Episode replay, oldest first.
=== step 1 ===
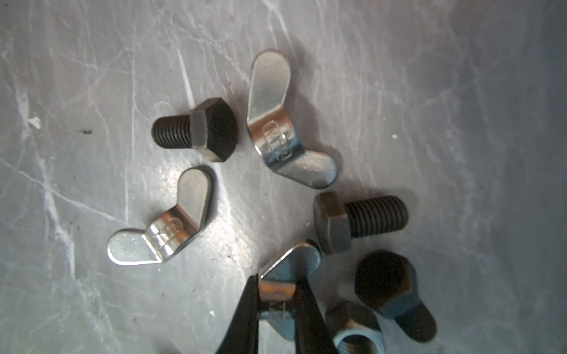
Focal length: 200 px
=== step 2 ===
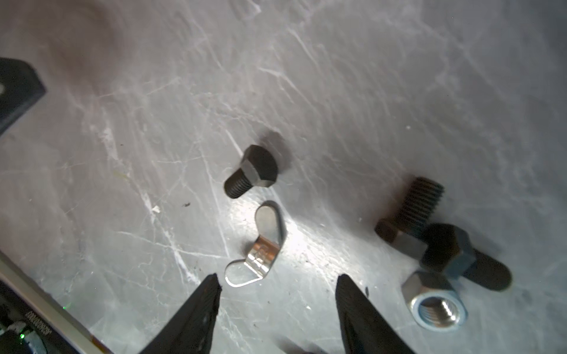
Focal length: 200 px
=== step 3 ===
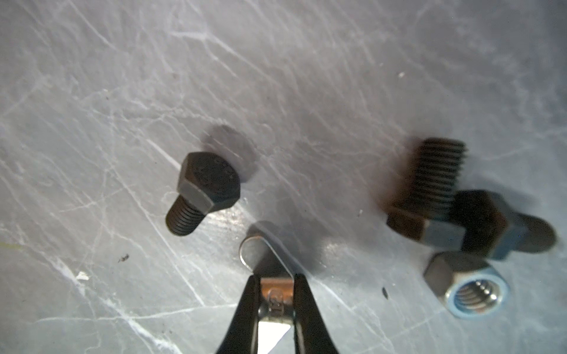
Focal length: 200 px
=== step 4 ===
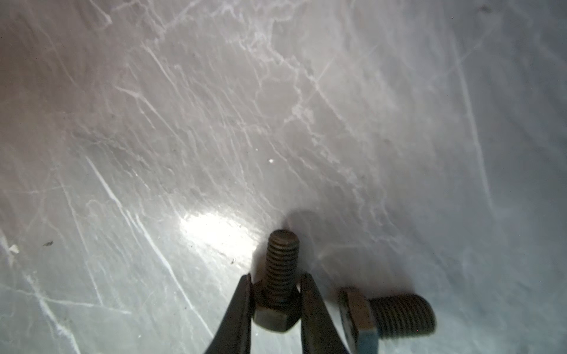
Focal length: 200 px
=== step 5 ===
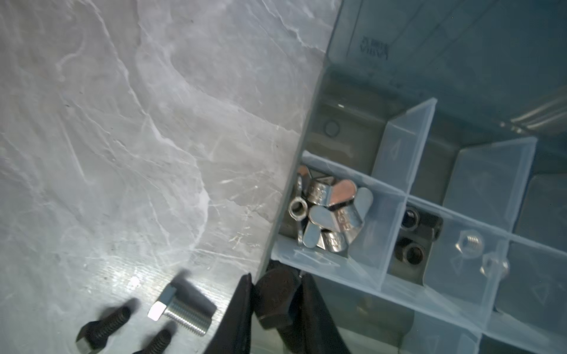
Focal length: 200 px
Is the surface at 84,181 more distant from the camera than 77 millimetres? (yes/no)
yes
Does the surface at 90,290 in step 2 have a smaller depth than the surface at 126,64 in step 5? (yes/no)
no
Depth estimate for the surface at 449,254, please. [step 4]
83 millimetres
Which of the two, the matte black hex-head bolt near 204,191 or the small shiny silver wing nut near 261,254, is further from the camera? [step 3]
the small shiny silver wing nut
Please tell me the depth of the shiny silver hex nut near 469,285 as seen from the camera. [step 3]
82 millimetres
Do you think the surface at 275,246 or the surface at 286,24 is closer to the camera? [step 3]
the surface at 286,24
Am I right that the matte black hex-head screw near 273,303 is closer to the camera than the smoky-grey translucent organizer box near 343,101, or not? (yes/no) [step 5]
yes
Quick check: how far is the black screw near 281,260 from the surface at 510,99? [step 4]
103 millimetres
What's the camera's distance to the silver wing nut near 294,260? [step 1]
81 millimetres
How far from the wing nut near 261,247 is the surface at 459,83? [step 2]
127 millimetres
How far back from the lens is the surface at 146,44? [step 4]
93 millimetres
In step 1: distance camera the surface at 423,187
85 millimetres
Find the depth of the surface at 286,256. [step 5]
131 millimetres
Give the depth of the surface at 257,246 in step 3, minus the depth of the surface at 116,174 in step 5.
-89 millimetres
